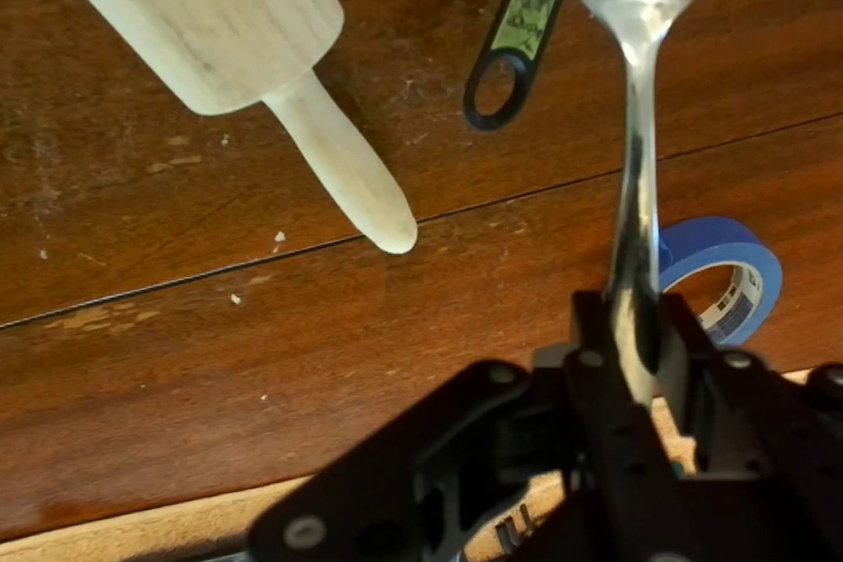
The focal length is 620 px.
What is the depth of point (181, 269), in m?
0.27
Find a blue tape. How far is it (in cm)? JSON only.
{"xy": [709, 241], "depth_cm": 33.8}
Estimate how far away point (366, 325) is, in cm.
32.9
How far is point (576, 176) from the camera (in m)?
0.31
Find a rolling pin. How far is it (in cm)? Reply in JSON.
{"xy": [229, 21], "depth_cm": 16.5}
